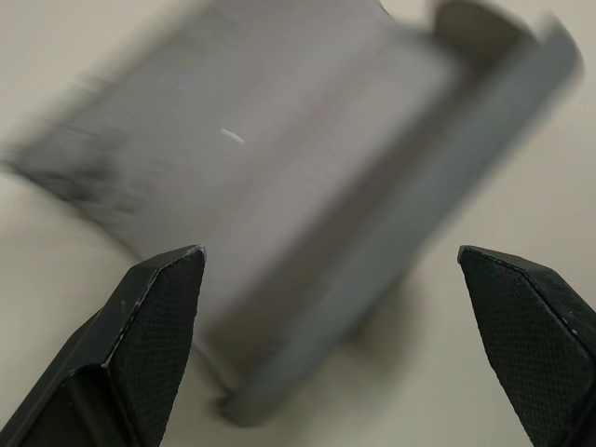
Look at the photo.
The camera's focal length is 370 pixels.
The spot at pixel (304, 183) sits 13.7 cm from the camera.
The z-distance from the camera to the spot at pixel (570, 299) is 6.7 cm.
In camera coordinates, the spot at pixel (329, 392) has a depth of 11.1 cm.
Of the spot at pixel (422, 157) and the spot at pixel (159, 261), the more distant from the viewpoint is the spot at pixel (422, 157).
From the viewpoint of this photo, the spot at pixel (273, 178) is 13.9 cm away.
